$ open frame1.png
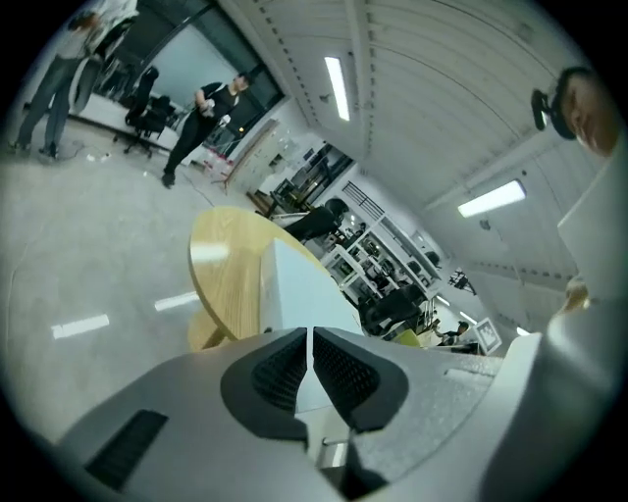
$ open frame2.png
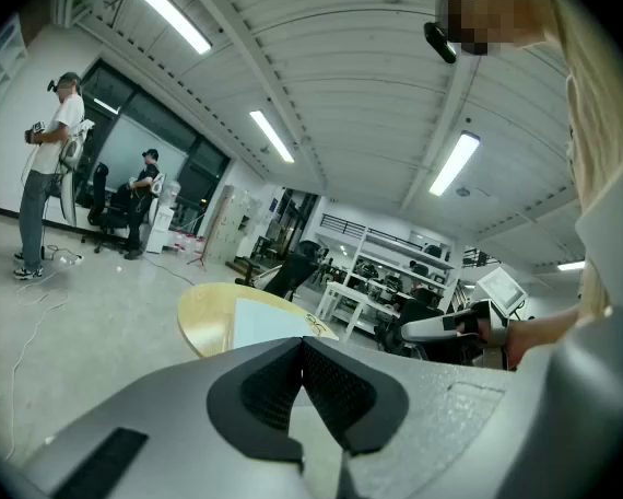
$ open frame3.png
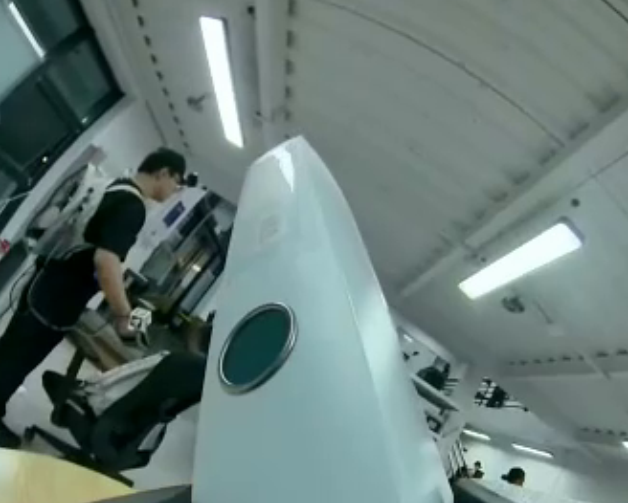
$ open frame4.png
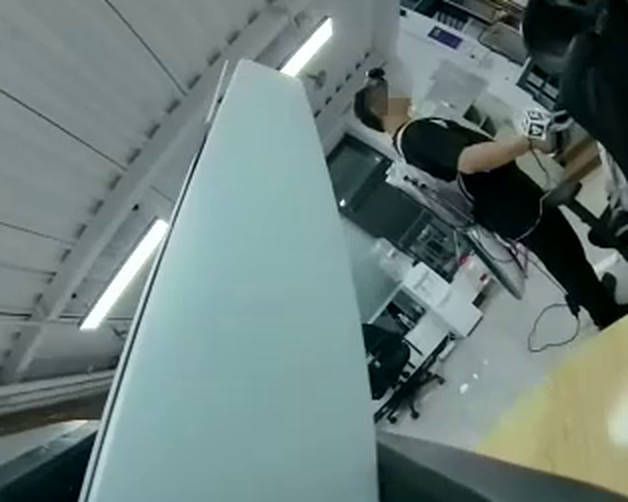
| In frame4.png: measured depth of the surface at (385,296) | 4.0 m |
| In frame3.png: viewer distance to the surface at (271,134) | 2.9 m |
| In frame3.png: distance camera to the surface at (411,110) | 2.0 m |
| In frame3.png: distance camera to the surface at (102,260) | 1.2 m |
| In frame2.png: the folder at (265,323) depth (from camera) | 0.4 m |
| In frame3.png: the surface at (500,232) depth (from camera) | 2.2 m |
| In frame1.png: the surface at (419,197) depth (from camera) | 3.1 m |
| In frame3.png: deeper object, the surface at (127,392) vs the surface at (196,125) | the surface at (196,125) |
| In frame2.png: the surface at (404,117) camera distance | 1.6 m |
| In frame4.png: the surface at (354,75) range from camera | 4.3 m |
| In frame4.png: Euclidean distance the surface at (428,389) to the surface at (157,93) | 3.5 m |
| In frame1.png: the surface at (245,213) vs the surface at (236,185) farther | the surface at (236,185) |
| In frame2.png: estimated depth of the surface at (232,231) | 3.9 m |
